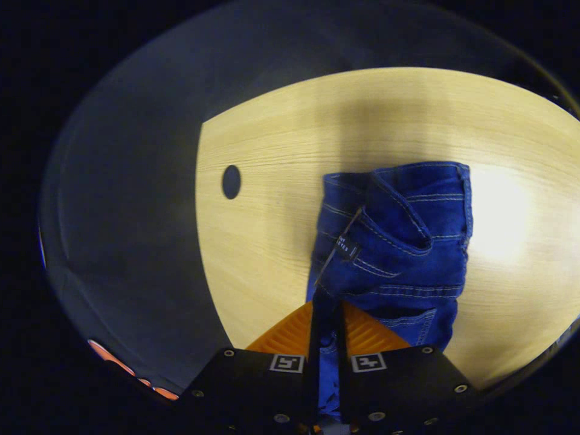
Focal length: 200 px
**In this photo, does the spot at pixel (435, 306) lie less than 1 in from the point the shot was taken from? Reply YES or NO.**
NO

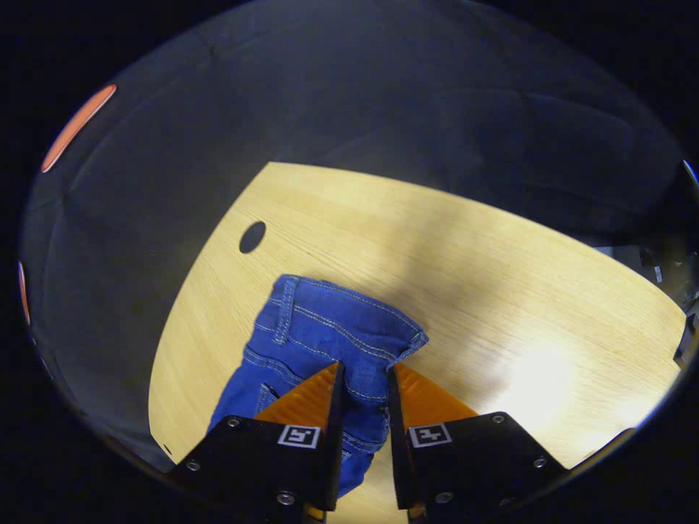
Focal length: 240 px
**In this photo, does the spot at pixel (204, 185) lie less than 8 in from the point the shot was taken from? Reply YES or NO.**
NO

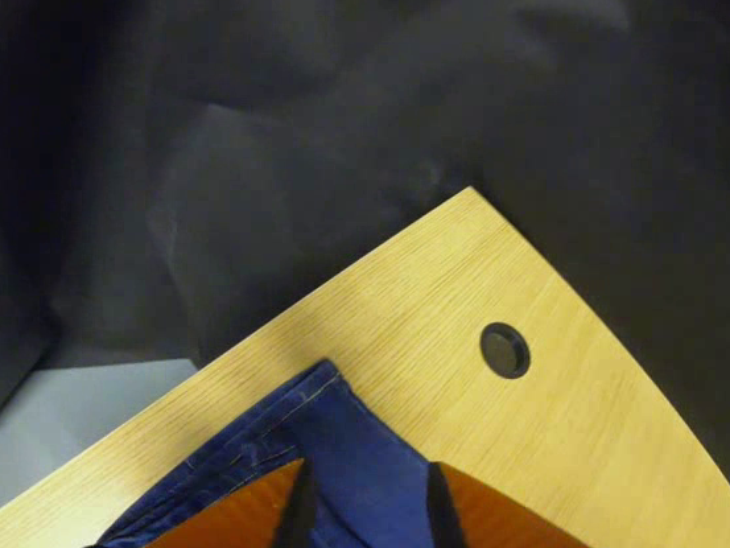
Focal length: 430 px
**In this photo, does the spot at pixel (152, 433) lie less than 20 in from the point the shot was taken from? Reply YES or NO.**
YES

